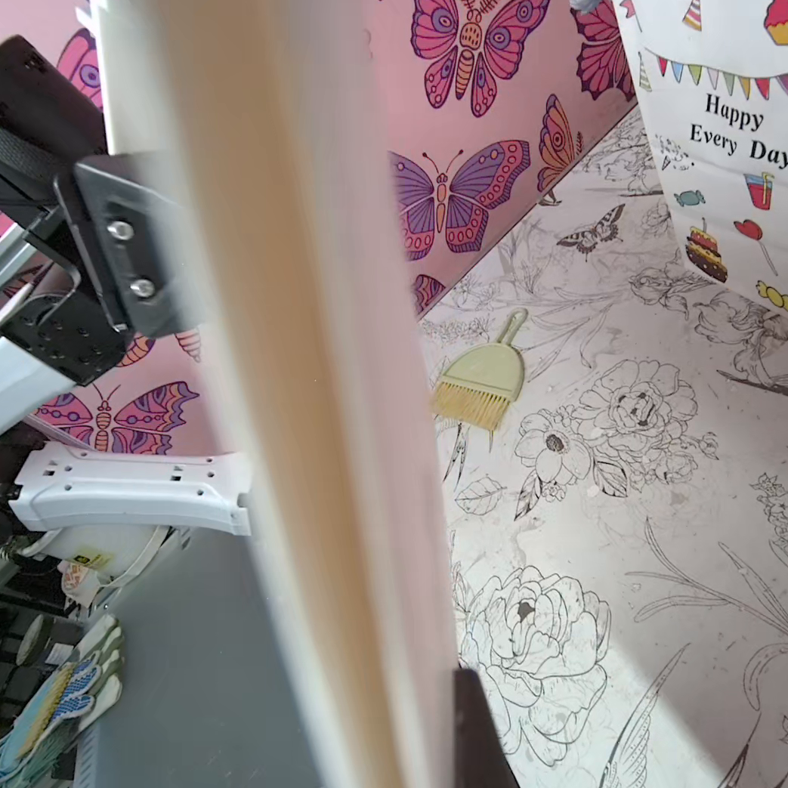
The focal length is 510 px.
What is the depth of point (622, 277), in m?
0.576
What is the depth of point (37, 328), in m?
0.304
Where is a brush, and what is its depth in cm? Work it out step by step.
Pixel: (480, 381)
Edges: (455, 420), (525, 319)
Size in the image = √((525 − 455)² + (420 − 319)²) = 123 px
Actual size ≈ 14.6 cm
Distance = focal length × actual size / size in the image = 510 × 14.6 / 123 = 60.5 cm
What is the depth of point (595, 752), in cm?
35.7
